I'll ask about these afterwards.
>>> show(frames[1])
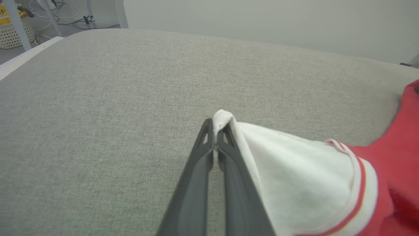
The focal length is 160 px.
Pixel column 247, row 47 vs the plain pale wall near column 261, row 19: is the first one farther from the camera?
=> no
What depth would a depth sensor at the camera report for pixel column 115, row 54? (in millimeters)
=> about 263 millimetres
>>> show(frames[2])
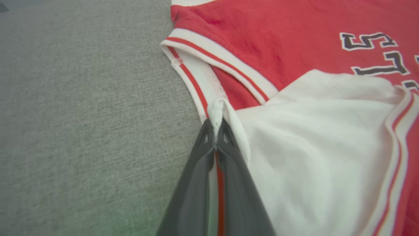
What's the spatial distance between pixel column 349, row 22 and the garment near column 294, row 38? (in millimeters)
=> about 77 millimetres
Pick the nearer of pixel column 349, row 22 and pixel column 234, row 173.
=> pixel column 234, row 173
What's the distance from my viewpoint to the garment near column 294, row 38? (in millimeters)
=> about 137 millimetres
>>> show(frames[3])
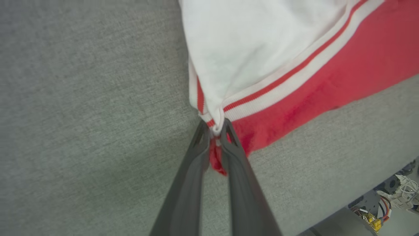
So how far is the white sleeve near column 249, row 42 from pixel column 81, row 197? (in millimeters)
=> about 147 millimetres
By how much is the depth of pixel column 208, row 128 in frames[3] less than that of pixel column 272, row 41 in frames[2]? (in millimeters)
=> 38 millimetres
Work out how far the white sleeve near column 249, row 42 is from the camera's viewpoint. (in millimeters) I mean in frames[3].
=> about 93 millimetres
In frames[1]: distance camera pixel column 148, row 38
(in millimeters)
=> about 318 millimetres
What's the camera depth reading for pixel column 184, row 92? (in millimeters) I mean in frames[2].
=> about 113 millimetres
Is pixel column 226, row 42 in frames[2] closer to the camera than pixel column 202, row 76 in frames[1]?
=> yes
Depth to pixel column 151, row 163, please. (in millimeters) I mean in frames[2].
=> about 90 millimetres
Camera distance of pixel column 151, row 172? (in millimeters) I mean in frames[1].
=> about 141 millimetres
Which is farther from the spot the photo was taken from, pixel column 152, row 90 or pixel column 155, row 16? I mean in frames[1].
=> pixel column 155, row 16
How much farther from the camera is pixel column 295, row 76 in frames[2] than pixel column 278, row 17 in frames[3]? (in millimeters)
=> 22 millimetres
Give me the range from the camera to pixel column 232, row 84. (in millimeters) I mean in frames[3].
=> about 100 millimetres
